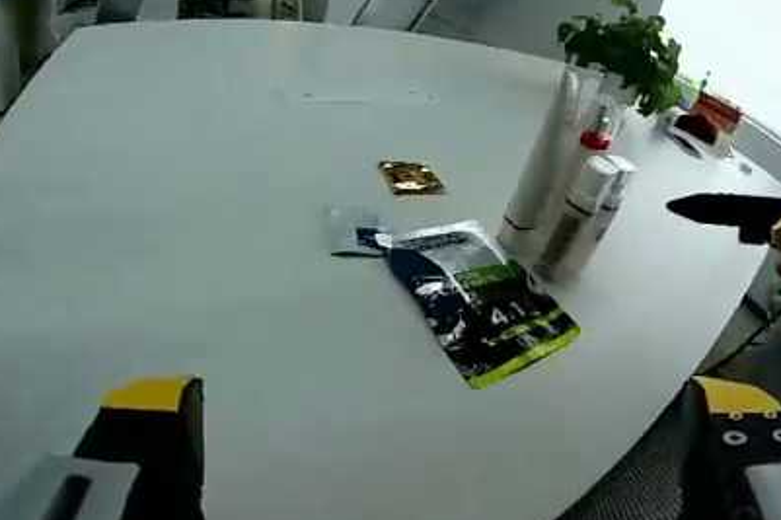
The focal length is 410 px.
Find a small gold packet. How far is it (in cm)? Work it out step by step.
Location: (409, 178)
Opposite edges: (384, 178), (437, 178)
Size in pixels = 437 - 384 = 53 px
Real size ≈ 6.3 cm
Distance from the camera = focal length * real size / size in pixels = 410 * 6.3 / 53 = 48.7 cm
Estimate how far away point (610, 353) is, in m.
0.312
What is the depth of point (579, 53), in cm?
103.2
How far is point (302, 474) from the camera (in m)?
0.176
